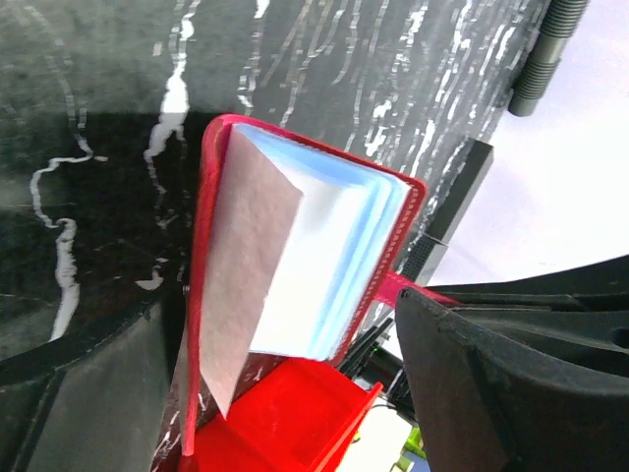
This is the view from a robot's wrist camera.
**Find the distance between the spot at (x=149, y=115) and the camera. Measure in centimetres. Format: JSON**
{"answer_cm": 13.3}

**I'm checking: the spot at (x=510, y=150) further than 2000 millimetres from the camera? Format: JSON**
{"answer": false}

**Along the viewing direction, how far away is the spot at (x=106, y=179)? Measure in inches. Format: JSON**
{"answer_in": 5.1}

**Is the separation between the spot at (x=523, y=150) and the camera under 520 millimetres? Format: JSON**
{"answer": false}

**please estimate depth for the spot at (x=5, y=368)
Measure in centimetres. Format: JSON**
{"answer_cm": 7.3}

